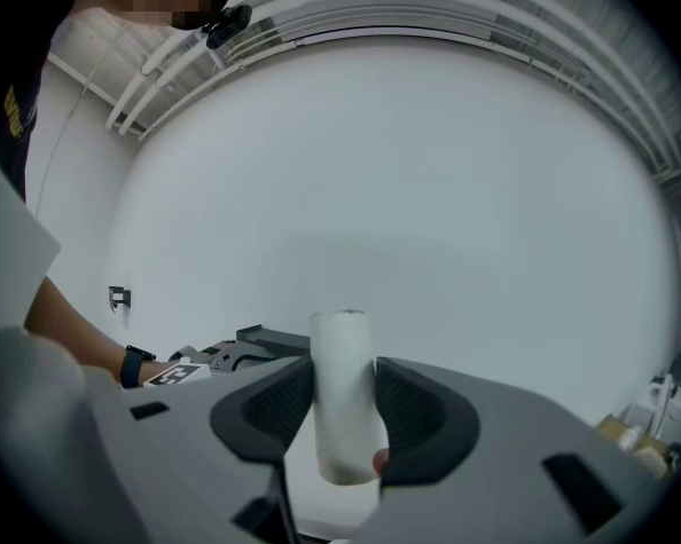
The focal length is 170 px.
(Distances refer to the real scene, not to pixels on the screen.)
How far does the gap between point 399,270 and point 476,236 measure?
19.3cm

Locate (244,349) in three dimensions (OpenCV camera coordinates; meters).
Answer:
(-0.155, 0.126, 0.246)

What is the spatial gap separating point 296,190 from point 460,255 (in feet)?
1.354

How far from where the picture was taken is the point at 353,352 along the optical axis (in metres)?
0.101

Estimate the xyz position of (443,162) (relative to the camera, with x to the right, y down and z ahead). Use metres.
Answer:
(0.252, -0.272, 0.344)

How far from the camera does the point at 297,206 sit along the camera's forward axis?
401mm

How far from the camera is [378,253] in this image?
35.1 cm

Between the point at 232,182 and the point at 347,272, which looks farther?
the point at 232,182

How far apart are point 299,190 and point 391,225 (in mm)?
242

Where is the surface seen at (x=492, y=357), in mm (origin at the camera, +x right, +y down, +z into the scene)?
(329, 188, 277)

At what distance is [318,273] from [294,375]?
0.291m

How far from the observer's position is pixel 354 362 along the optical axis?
100 mm

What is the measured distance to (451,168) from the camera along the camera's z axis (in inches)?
13.32

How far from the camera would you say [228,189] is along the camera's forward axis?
18.14 inches

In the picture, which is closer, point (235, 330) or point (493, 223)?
point (493, 223)

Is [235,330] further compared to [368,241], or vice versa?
[235,330]

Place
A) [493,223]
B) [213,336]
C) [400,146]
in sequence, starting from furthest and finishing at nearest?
1. [213,336]
2. [400,146]
3. [493,223]

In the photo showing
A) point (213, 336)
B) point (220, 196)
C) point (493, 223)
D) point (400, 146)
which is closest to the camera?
point (493, 223)

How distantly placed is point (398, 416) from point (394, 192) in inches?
15.51

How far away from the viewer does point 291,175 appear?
1.368 feet

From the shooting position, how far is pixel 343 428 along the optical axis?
89 millimetres

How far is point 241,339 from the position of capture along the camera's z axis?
30.0 centimetres

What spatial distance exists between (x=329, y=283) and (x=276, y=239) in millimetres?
170
